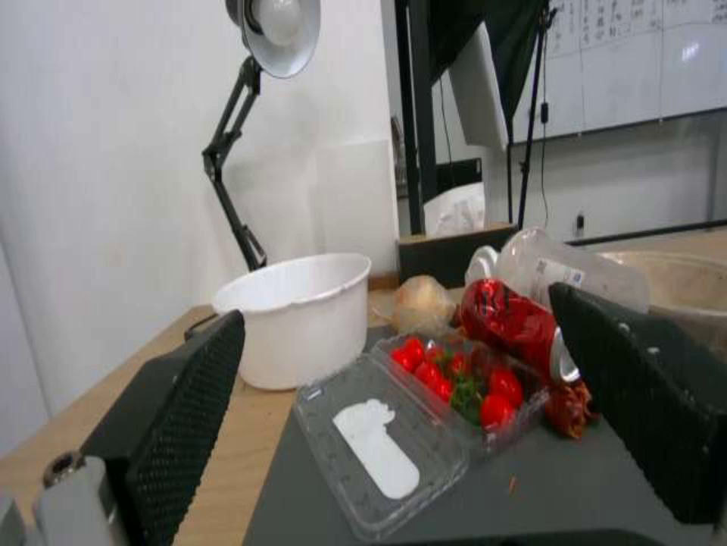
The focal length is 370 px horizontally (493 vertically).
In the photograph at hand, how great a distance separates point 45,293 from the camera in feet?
2.900

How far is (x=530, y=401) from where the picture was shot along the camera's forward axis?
1.102 feet

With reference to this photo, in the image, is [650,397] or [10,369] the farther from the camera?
[10,369]

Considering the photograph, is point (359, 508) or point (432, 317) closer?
point (359, 508)

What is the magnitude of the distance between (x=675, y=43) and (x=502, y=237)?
2.578 m

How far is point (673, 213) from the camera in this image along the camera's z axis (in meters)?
2.880

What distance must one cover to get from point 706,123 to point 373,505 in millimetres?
3634

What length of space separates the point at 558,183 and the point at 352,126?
2594 mm

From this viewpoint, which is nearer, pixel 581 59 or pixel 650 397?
pixel 650 397

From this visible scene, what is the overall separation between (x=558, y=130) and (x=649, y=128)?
0.881 metres

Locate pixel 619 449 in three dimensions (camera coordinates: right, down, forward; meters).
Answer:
(0.217, 0.107, 0.317)

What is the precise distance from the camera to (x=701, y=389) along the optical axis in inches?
2.80

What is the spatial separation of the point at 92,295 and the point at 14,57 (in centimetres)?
41.2

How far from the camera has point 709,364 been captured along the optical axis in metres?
0.076

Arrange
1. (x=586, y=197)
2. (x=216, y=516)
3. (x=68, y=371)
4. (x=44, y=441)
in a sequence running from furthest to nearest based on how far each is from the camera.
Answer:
(x=586, y=197) > (x=68, y=371) > (x=44, y=441) > (x=216, y=516)

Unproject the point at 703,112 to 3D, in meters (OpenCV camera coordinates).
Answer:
(2.209, -0.837, 2.415)

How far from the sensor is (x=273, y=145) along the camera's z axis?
2.628 feet

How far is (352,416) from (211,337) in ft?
1.042

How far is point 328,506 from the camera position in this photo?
314 millimetres

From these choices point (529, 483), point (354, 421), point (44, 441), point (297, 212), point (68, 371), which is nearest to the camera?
point (529, 483)

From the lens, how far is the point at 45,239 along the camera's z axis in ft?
2.815

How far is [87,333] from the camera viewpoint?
90.1 cm

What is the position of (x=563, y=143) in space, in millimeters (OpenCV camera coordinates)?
(1496, -787, 2800)
